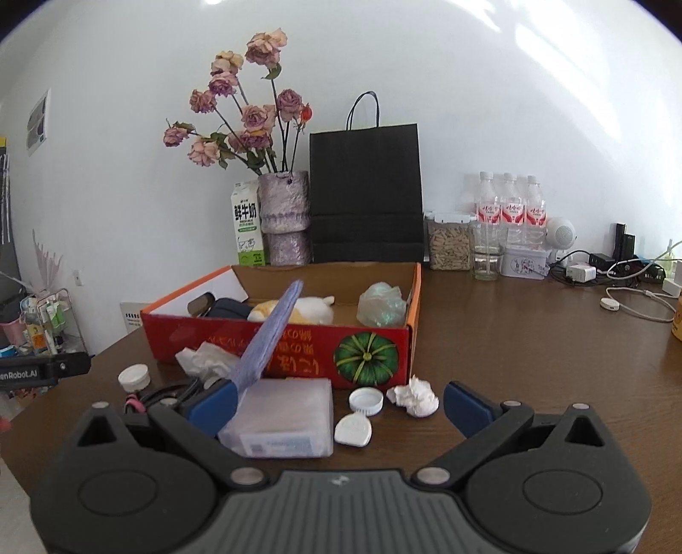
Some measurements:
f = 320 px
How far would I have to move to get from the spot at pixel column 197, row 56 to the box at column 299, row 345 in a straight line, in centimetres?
around 103.1 cm

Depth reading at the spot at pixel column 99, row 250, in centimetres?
around 110.1 cm

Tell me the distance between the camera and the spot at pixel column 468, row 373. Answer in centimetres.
around 31.2 cm

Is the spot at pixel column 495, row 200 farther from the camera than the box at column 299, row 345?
yep

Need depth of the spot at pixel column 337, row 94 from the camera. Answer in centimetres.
around 68.0 cm

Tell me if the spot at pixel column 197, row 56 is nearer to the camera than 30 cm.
nope

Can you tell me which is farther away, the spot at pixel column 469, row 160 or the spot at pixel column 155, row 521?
the spot at pixel column 469, row 160

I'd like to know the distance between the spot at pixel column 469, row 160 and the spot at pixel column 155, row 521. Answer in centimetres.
around 81.7 cm

